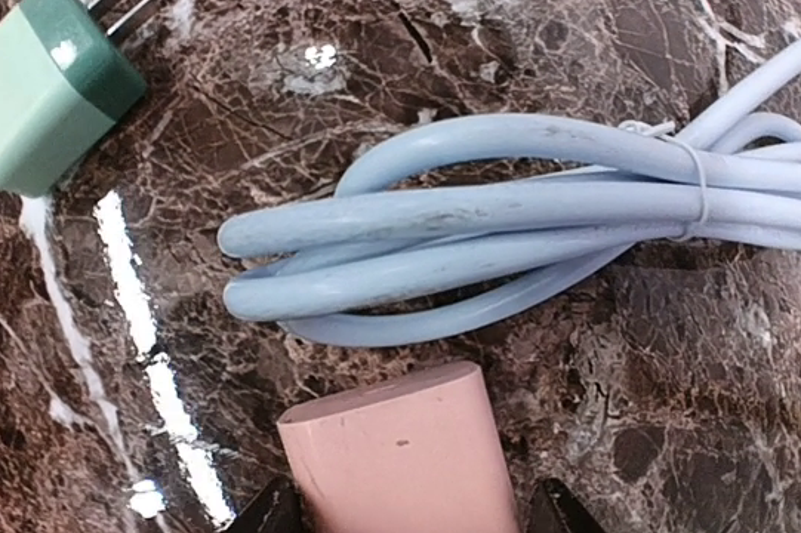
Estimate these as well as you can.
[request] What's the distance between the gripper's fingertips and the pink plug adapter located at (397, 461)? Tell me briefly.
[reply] Something like 0.5in.
